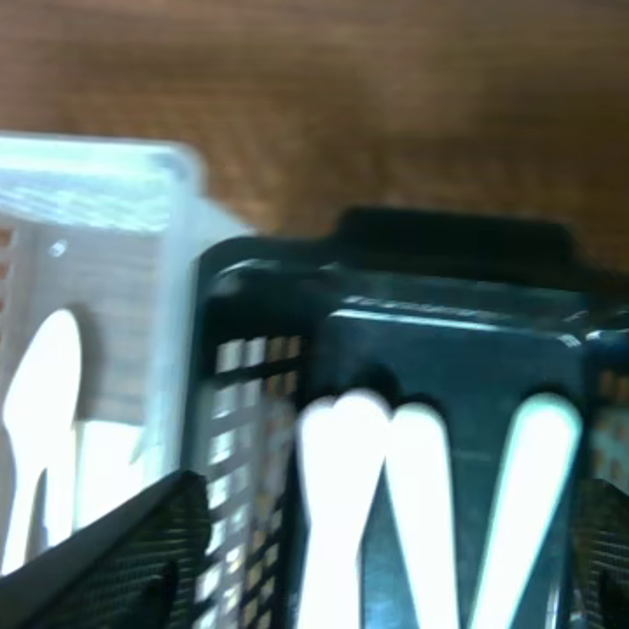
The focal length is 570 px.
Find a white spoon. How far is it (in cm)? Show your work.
Position in the image: (546, 427)
Edges: (494, 506), (548, 520)
Size in pixels = sqrt((548 - 494)^2 + (520 - 506)^2) = 56 px
Real size ≈ 1.9 cm
Distance = focal length * real size / size in pixels = 570 * 1.9 / 56 = 19.3 cm
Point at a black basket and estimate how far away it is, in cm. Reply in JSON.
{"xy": [481, 329], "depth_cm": 20.8}
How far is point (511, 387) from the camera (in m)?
0.207
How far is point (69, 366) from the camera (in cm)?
22.5
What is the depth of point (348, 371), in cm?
21.4
